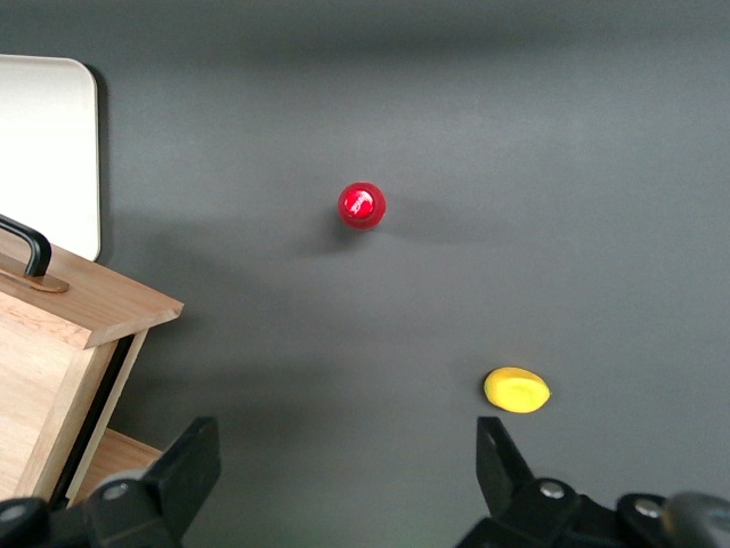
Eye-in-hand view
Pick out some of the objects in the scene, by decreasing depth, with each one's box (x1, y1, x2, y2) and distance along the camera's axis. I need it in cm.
- yellow oval object: [484, 366, 551, 413], 57.9 cm
- white tray: [0, 55, 100, 260], 57.2 cm
- red ball: [338, 182, 387, 231], 40.2 cm
- wooden box: [0, 232, 182, 501], 38.7 cm

